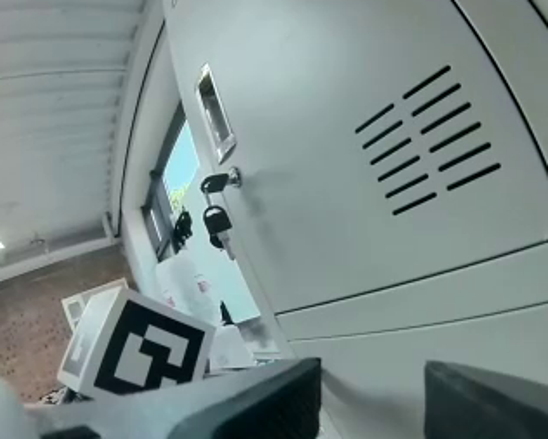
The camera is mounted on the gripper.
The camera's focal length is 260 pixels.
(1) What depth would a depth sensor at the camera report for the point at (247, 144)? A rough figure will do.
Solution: About 25 cm from the camera.
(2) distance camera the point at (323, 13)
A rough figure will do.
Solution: 15 cm, roughly.
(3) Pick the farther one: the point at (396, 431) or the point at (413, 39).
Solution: I'd go with the point at (396, 431).
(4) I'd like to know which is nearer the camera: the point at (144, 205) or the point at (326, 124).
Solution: The point at (326, 124).
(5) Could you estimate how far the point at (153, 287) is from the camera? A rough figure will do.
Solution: Maybe 342 cm.
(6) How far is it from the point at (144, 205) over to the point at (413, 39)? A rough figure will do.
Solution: ~401 cm
